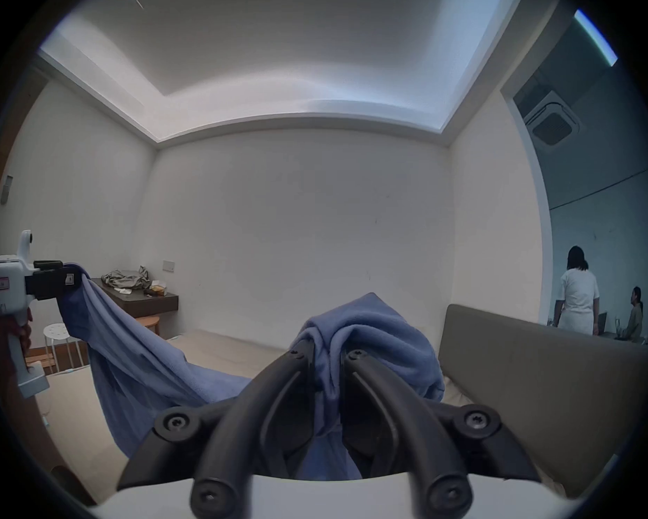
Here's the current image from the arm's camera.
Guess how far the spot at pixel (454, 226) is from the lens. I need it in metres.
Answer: 1.368
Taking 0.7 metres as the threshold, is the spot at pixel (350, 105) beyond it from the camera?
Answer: yes
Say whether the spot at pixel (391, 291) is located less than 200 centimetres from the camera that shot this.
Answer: yes
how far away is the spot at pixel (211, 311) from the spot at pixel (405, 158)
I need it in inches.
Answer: 81.6
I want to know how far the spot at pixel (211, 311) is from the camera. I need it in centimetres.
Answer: 145.5
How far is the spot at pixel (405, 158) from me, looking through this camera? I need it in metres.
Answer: 1.440
